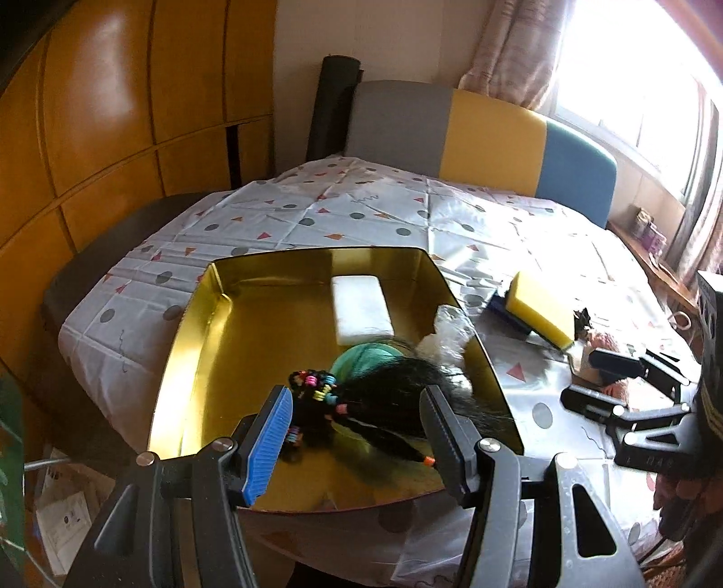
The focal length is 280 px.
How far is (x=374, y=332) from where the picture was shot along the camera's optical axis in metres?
0.278

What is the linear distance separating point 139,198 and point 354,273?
0.808m

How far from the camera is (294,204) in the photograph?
0.556 metres

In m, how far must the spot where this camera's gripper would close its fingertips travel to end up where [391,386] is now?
0.051

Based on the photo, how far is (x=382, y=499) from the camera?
0.182 metres

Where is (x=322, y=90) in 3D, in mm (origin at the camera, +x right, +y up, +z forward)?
(-138, 963, 892)

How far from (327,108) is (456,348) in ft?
3.755

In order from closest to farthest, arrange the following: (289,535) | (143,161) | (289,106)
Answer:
(289,535)
(143,161)
(289,106)

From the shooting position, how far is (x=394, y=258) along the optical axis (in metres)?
0.350

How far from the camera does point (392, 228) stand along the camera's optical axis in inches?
19.36

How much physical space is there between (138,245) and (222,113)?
77.7 centimetres

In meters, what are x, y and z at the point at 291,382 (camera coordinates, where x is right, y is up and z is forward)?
(-0.049, -0.051, 0.208)

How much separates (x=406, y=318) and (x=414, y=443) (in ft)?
0.577

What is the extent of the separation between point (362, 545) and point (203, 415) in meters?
0.180

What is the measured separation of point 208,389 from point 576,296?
1.987 feet

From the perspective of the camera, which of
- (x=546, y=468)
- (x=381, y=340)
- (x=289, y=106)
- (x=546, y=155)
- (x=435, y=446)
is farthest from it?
(x=289, y=106)

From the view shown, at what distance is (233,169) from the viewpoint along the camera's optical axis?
1.045m

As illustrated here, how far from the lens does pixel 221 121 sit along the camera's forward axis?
2.748ft

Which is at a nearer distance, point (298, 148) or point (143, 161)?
point (143, 161)

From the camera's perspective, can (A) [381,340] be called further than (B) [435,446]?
Yes

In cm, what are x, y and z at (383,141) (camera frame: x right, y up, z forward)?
(10.7, 65.5, 89.6)

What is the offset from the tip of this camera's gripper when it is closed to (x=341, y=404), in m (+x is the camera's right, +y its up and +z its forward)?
(-0.009, -0.026, 0.055)

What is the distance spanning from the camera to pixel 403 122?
0.838 m

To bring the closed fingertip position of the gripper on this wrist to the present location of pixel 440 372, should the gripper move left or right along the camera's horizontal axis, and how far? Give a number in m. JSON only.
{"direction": "right", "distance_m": 0.058}

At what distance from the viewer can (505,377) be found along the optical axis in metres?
0.271

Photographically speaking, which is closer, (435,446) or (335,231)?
(435,446)

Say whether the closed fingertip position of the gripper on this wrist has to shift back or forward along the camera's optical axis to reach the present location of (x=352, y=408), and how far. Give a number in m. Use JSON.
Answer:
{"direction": "forward", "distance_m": 0.051}
